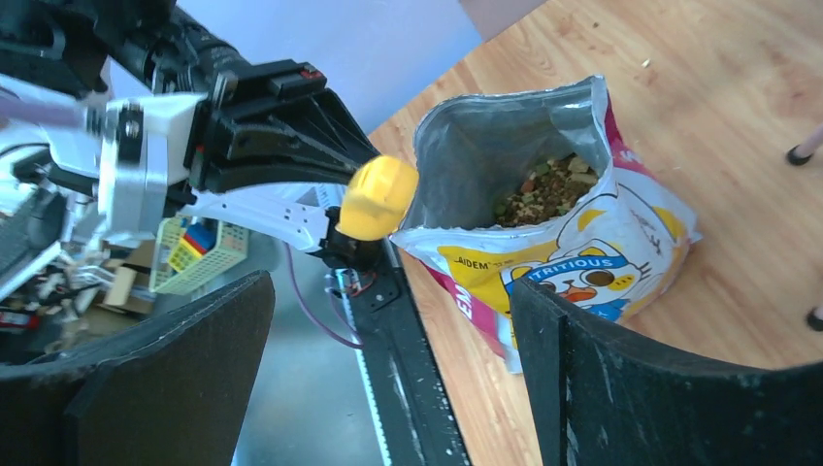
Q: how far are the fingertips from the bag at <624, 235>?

My estimate: 22.0 cm.

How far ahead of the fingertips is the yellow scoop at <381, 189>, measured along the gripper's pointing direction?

5.5 cm in the pointing direction.

